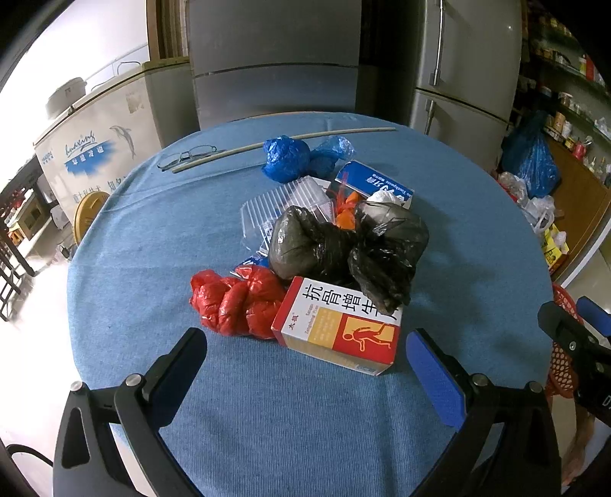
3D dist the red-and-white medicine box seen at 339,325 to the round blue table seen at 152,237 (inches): 10.4
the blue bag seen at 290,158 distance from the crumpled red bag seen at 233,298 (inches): 8.6
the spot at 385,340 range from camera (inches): 5.3
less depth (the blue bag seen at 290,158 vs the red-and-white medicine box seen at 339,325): red-and-white medicine box
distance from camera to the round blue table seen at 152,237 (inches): 10.4
